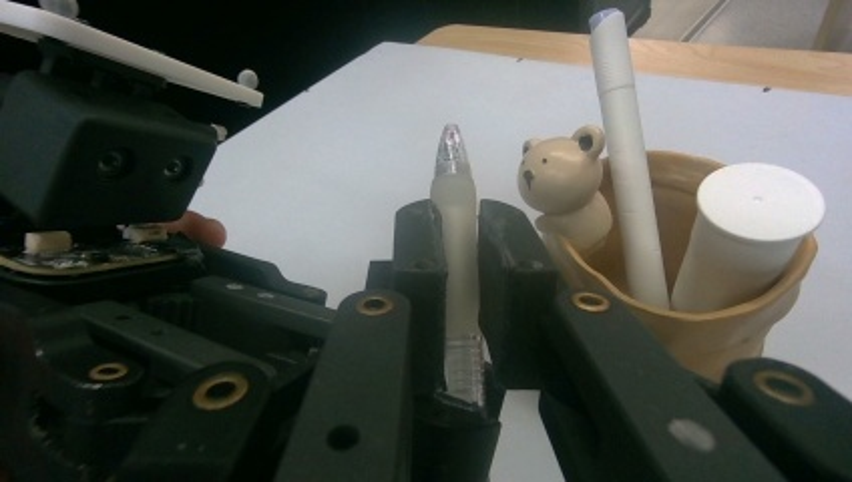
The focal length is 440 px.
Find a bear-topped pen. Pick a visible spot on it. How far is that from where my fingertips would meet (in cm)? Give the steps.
Where the fingertips would meet: at (460, 266), depth ≈ 11.2 cm
Bear-topped pen: at (563, 181), depth ≈ 13.3 cm
Ahead = object depth − fingertip depth = 13.3 − 11.2 = 2.1 cm
Right of the fingertips ≈ 3.3 cm
Down from the fingertips ≈ -2.4 cm
Distance = √(ahead² + right² + down²) = √(2.1² + 3.3² + (-2.4)²) = 4.6 cm
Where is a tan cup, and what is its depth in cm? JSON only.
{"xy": [694, 322], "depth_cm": 11.5}
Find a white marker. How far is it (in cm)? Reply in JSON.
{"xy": [627, 151], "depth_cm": 15.1}
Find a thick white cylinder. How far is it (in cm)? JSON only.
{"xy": [750, 231], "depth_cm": 10.5}
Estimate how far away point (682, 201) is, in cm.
16.2
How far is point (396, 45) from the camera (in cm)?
52.1
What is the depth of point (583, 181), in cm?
13.4
